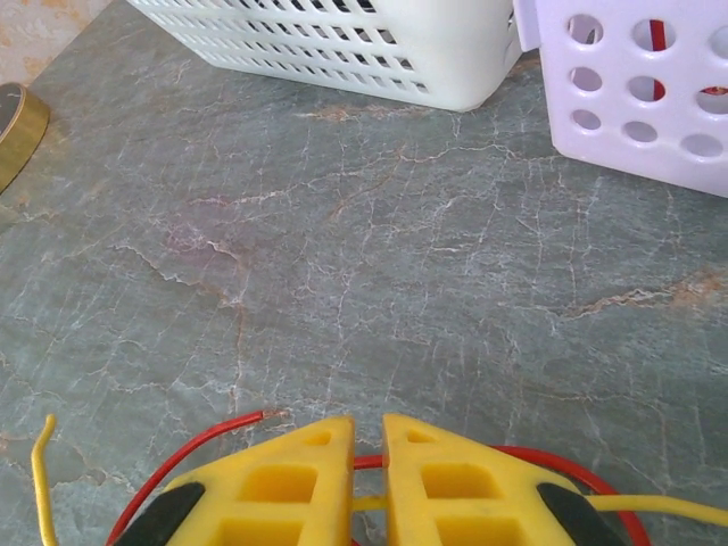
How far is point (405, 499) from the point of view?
6.1 cm

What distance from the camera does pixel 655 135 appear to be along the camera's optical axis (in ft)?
0.384

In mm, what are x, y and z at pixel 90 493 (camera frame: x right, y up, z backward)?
(-101, -82, -161)

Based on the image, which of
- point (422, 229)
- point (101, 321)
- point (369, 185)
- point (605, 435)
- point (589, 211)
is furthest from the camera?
point (101, 321)

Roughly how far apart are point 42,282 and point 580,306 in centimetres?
26.5

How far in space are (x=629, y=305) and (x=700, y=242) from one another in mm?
26

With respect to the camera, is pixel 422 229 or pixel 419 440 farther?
pixel 422 229

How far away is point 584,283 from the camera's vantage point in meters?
0.129

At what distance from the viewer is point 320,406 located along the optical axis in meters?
0.142

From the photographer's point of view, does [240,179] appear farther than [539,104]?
Yes

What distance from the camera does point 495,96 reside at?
17.7cm

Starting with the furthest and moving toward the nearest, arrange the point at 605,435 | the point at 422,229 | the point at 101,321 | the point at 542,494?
the point at 101,321 → the point at 422,229 → the point at 605,435 → the point at 542,494

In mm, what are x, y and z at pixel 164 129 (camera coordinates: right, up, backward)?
(-125, 86, -271)

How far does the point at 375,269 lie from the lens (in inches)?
6.30

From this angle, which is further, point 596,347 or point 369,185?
point 369,185

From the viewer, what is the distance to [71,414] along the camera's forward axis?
0.184 metres

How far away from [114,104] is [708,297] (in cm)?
36.3

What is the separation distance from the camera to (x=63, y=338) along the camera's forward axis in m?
0.211

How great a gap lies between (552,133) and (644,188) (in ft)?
0.107

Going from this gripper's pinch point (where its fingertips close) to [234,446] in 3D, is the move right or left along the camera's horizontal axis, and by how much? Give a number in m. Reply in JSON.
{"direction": "left", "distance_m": 0.045}

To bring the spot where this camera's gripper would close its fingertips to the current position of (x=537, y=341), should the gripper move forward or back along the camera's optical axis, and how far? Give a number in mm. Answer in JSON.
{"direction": "forward", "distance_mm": 33}

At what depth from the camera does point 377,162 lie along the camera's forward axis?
18.6 centimetres

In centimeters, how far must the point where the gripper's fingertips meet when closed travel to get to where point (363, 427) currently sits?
4.2

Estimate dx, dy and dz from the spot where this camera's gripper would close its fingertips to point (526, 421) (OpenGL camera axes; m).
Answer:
(0.041, -0.005, -0.024)

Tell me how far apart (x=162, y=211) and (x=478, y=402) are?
186mm

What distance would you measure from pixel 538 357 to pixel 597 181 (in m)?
0.062

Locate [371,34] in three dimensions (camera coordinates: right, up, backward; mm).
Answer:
(1, 77, -144)
